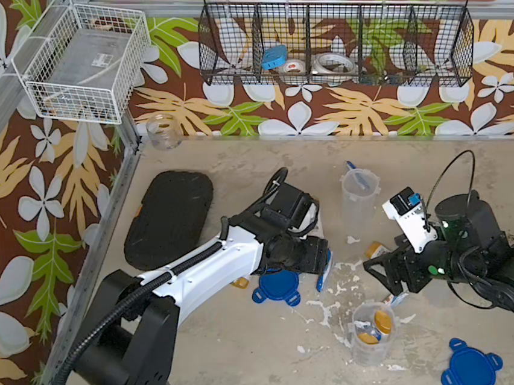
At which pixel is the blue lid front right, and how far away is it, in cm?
(473, 370), 84.0 cm
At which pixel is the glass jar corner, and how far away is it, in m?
(165, 131), 1.247 m
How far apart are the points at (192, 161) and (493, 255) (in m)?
0.851
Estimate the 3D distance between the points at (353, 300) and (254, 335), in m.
0.216
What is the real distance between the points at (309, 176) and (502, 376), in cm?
62.4
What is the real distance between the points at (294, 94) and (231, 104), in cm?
17.4
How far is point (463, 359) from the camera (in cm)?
85.4
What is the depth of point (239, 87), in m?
1.144
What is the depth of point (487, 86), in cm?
114.4
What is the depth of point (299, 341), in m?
0.889
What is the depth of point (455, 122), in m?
1.242
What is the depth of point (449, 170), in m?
0.642
